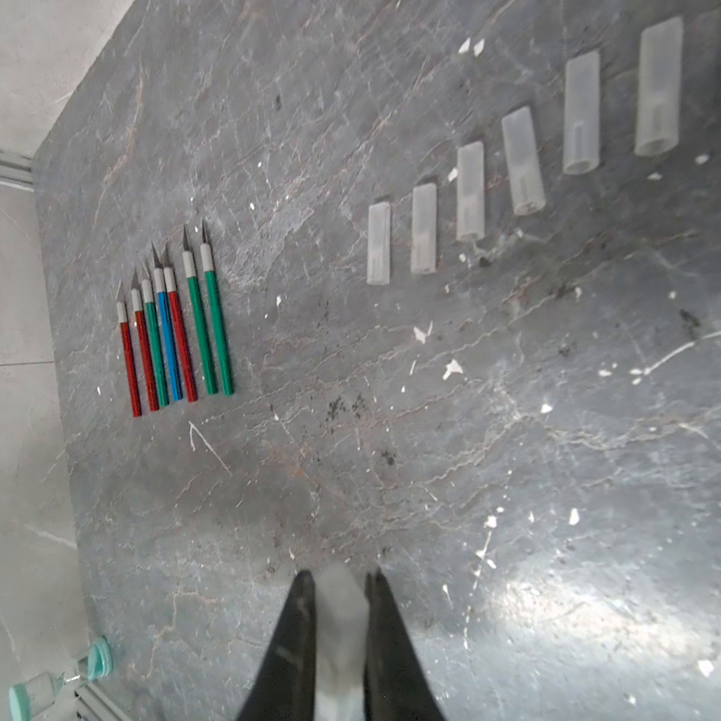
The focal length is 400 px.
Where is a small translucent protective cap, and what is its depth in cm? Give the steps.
Position in the image: (580, 136)
Endpoints: (581, 173), (582, 55)
Apparent size = √((582 − 581)² + (173 − 55)²) = 118 px
Physical size ≈ 4.6 cm
Depth = focal length × physical size / apparent size = 400 × 4.6 / 118 = 15.6 cm
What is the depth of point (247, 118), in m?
0.289
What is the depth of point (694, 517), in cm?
15.2
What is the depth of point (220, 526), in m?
0.345
